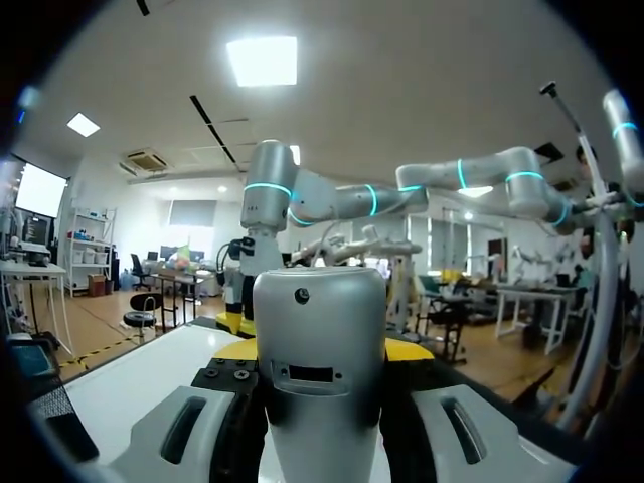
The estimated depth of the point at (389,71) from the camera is 134.6 centimeters.
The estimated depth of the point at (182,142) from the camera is 239.9 centimeters.
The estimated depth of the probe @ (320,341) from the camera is 6.5 centimeters.
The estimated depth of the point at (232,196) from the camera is 463.8 centimeters.
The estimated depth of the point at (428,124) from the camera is 200.6 centimeters.
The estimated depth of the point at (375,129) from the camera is 231.1 centimeters.
